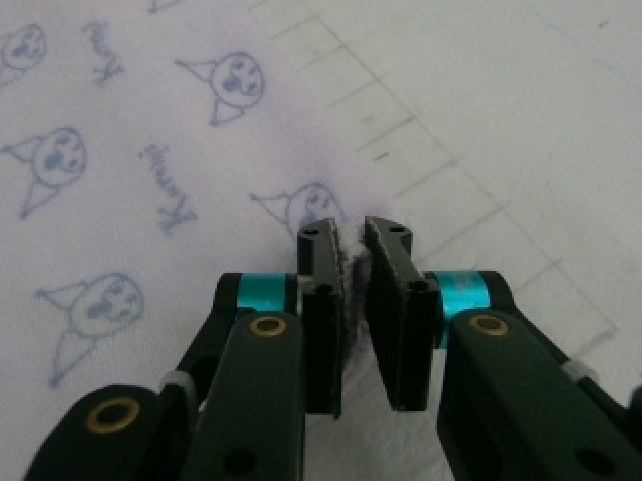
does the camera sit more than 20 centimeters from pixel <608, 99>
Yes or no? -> No.
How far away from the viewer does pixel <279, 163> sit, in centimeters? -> The camera is 13.3 centimeters from pixel <279, 163>.
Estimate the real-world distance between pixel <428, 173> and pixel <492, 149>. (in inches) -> Around 0.8 inches, point to point.
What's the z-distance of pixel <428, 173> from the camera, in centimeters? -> About 12.5 centimeters from the camera.
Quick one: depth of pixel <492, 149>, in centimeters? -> 12.6 centimeters, roughly.
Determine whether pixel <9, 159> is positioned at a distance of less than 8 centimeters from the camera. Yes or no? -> No.
